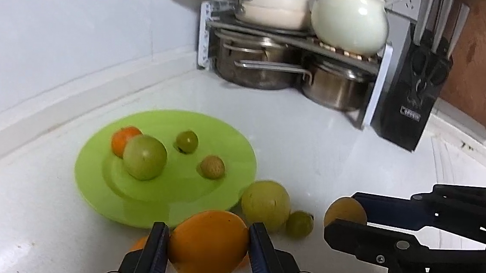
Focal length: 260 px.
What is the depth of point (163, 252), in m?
0.10
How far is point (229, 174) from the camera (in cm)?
30.7
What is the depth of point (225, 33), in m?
0.50
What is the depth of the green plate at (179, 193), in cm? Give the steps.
Actual span ≈ 21.6 cm
Edge pixels: (74, 171), (255, 165)
Apparent span = √((255 − 74)² + (171 − 165)²) = 181 px
Distance from the camera = focal length × actual span / apparent span = 260 × 21.6 / 181 = 31.0 cm
